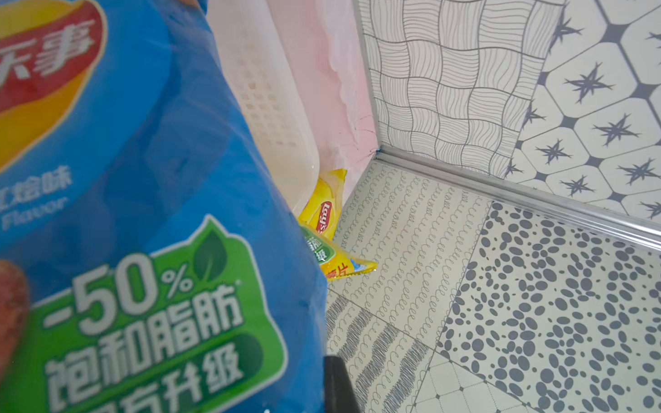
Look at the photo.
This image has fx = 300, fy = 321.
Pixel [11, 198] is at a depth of 0.073 m.
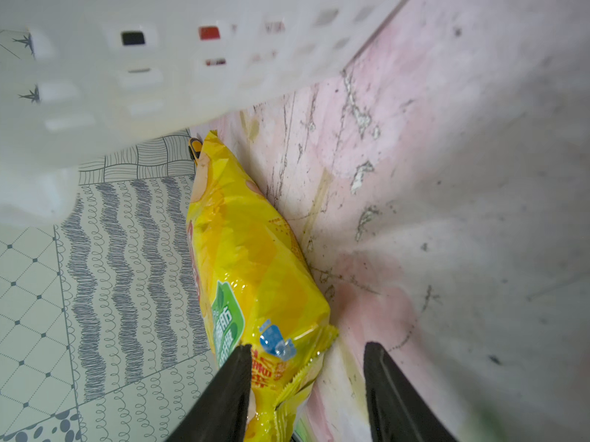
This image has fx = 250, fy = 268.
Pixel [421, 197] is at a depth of 0.084 m.
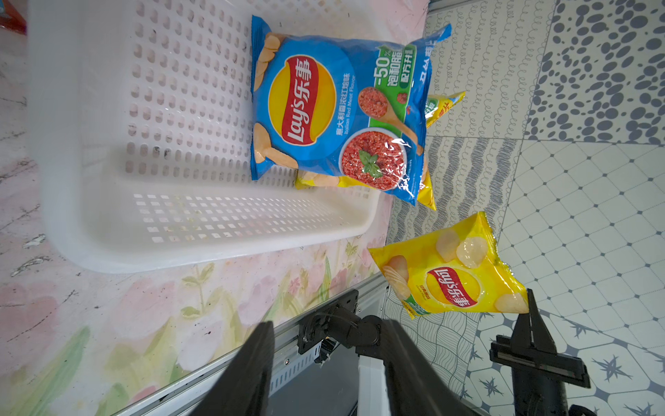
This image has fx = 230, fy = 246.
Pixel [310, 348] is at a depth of 0.482 m.
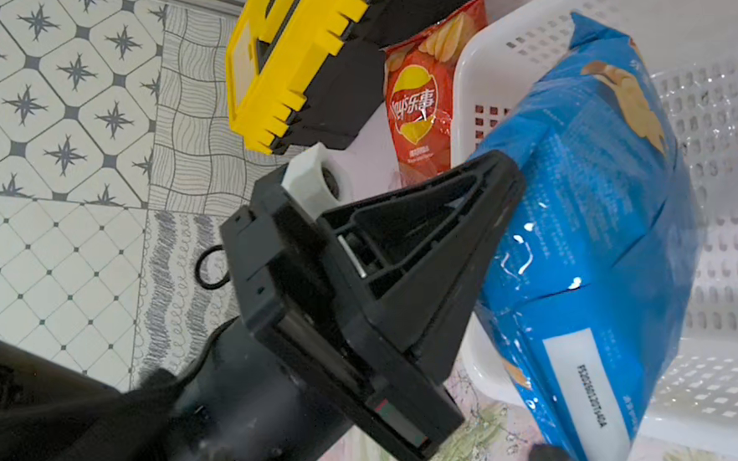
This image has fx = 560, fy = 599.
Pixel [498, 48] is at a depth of 0.438 m.
